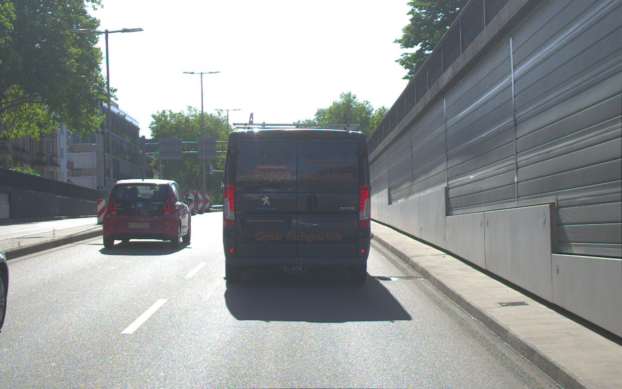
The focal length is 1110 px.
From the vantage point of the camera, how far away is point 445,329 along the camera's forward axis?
11.1m

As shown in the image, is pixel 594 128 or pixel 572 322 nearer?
pixel 594 128

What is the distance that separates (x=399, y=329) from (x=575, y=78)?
300cm

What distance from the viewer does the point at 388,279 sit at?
16.6 m

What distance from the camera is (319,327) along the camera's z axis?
11.3 m

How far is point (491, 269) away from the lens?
50.2 feet

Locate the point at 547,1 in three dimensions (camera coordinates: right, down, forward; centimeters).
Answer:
(242, -190, 1124)

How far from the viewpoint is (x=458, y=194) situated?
18982 millimetres

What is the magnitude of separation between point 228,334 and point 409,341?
71.3 inches

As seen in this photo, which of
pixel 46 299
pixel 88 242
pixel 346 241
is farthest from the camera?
pixel 88 242

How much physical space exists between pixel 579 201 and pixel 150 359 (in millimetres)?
4229

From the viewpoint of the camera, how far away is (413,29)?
69098 mm

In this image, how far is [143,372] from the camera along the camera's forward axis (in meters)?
8.68

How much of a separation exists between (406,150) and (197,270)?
1144 centimetres

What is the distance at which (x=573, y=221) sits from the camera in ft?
35.2

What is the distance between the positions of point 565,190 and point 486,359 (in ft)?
7.87

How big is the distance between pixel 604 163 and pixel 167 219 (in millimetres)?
14303

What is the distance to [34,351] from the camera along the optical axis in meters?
9.56

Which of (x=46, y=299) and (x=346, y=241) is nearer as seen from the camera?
(x=46, y=299)

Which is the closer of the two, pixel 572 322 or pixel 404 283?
pixel 572 322

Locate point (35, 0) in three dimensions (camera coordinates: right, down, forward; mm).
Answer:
(-17093, -11782, 69472)

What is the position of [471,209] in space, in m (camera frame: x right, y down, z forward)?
(2.55, 0.29, 17.41)

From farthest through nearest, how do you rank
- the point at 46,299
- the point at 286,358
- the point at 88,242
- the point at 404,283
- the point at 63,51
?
the point at 63,51 → the point at 88,242 → the point at 404,283 → the point at 46,299 → the point at 286,358
